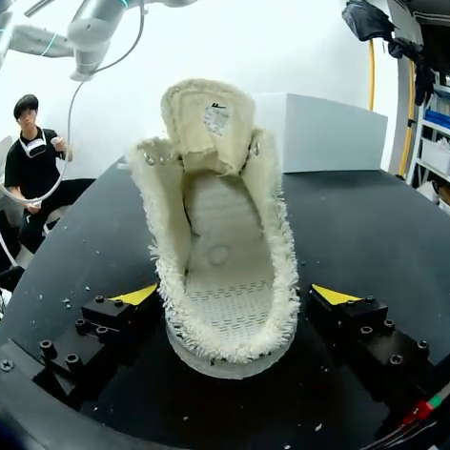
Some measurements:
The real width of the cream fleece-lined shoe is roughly 0.07 metres.
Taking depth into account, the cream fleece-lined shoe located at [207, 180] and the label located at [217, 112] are 0.07 metres apart.
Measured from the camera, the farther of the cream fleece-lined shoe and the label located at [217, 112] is the cream fleece-lined shoe.
